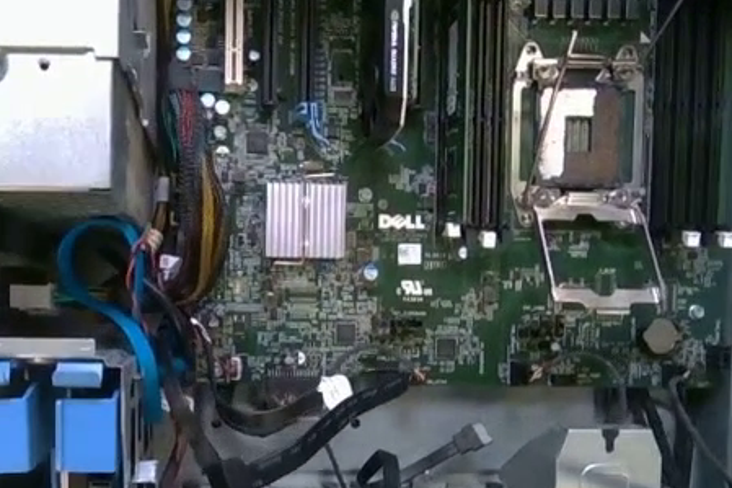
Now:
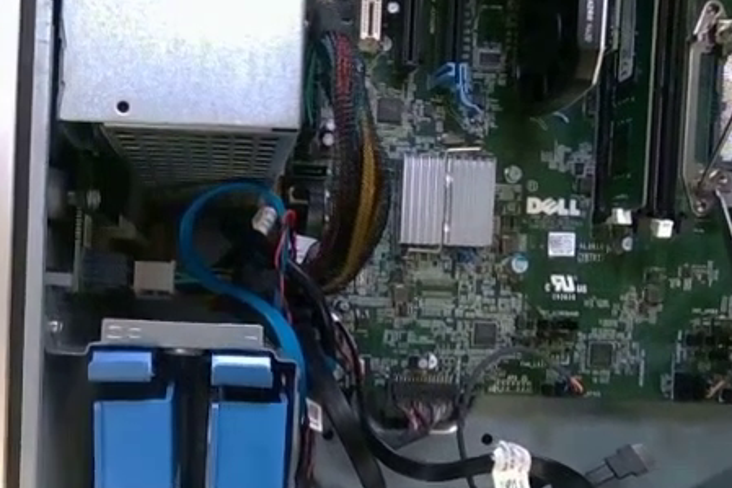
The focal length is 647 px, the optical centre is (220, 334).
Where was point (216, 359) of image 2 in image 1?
[59, 366]
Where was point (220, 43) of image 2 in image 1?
[48, 123]
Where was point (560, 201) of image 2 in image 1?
[407, 217]
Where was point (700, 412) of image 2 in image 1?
[533, 393]
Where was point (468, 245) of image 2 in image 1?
[326, 257]
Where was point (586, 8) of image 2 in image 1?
[390, 64]
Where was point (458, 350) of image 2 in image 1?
[323, 347]
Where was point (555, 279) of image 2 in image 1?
[404, 284]
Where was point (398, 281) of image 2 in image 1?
[269, 289]
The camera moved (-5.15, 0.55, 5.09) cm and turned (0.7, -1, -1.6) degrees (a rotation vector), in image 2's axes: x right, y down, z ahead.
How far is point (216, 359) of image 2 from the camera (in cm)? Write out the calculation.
Match in image 1: (59, 366)
Lens distortion: small
Without the rotation = (59, 366) rotated by (-0.7, 1, 1.6) degrees = (70, 369)
Shift in x = 70 - 216 = -146 px
Pixels from centre = 70 - 220 = -150 px
Depth = (focal length · move right - pixels from centre · move ahead) / shift = (647 · (-5.15) - (-150) · 5.09) / (-146) = (-3332.05 - (-763.5)) / (-146) = -2568.55 / (-146) = 17.6 cm
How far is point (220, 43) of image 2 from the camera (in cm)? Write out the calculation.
Match in image 1: (48, 123)
Lens distortion: small
Without the rotation = (48, 123) rotated by (-0.7, 1, 1.6) degrees = (66, 128)
Shift in x = 66 - 220 = -154 px
Pixels from centre = 66 - 220 = -154 px
Depth = (focal length · move right - pixels from centre · move ahead) / shift = (647 · (-5.15) - (-154) · 5.09) / (-154) = (-3332.05 - (-783.86)) / (-154) = -2548.19 / (-154) = 16.5 cm
